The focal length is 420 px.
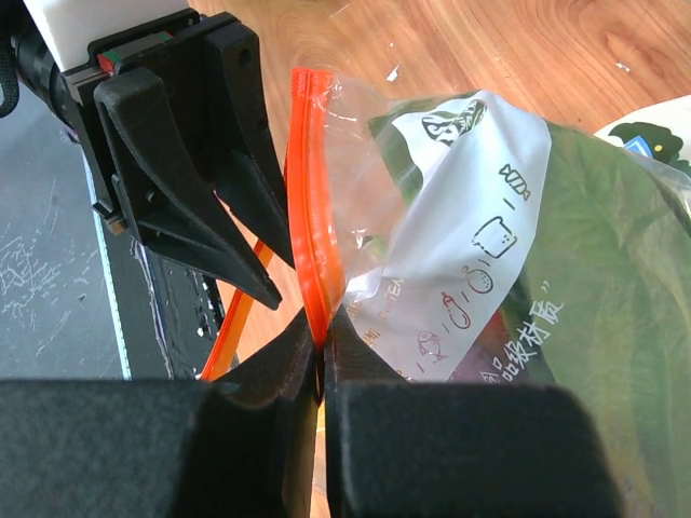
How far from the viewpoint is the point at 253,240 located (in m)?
0.36

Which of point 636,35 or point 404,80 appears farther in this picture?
point 404,80

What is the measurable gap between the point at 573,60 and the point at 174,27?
0.832ft

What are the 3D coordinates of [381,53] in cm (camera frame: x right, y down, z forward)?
(3.3, -17.0, 35.0)

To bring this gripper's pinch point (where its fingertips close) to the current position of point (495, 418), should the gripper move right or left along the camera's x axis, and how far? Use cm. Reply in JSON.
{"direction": "right", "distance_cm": 1.8}

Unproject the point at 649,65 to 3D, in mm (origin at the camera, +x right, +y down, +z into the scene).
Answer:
(192, -119, 260)

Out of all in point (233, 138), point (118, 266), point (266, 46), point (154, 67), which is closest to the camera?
point (154, 67)

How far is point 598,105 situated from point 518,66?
0.202 ft

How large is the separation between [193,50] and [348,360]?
0.14 m

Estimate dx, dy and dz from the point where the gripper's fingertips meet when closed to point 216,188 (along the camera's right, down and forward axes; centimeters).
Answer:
(-6.3, -5.7, 8.1)

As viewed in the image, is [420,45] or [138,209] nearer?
[138,209]

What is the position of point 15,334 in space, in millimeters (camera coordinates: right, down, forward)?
(-407, 97, 518)

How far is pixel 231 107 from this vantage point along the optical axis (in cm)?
17.7

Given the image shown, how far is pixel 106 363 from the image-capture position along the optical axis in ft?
1.43

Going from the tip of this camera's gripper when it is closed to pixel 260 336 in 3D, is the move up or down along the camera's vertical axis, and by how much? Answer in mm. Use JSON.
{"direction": "down", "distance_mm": 48}

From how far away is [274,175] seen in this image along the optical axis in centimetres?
20.4

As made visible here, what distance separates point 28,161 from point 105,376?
1.147 ft

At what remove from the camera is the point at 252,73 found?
0.17 m

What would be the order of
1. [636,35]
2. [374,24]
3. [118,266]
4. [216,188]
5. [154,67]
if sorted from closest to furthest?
[154,67]
[216,188]
[636,35]
[374,24]
[118,266]

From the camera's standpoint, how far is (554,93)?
28.2cm

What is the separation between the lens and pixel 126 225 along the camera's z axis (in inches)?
8.45

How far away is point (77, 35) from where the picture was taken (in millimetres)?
144

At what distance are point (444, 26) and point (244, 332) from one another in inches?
11.81

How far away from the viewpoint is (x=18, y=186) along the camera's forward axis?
1.893 feet

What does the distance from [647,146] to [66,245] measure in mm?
571

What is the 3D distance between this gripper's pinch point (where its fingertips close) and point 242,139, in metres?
0.09

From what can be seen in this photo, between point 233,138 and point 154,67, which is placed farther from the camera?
point 233,138
